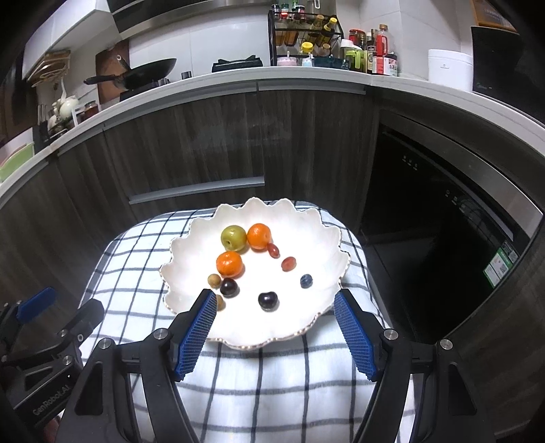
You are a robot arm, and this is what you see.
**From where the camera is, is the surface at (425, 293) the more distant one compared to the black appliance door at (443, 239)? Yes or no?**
Yes

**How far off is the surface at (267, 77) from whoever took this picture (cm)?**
48.2 cm

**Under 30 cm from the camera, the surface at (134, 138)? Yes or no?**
No

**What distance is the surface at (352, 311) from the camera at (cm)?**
9.0 cm

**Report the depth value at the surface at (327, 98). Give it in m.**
0.552 m

